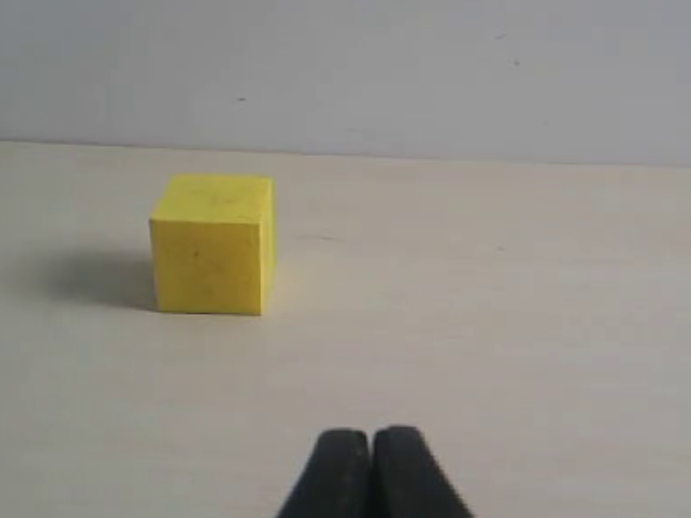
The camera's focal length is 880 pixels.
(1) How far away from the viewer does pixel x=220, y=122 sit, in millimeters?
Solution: It's about 610 mm away.
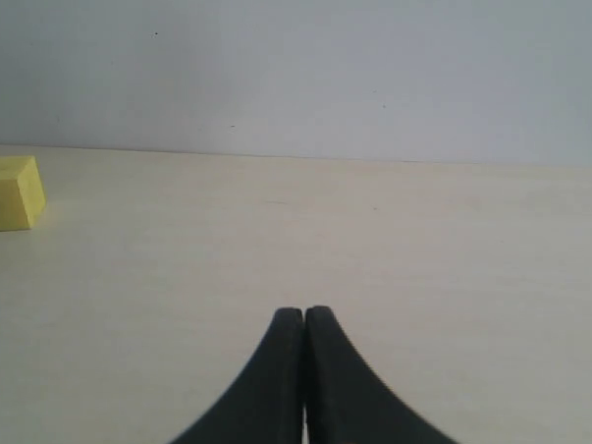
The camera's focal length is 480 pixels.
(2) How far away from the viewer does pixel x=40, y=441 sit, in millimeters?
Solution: It's about 277 mm away.
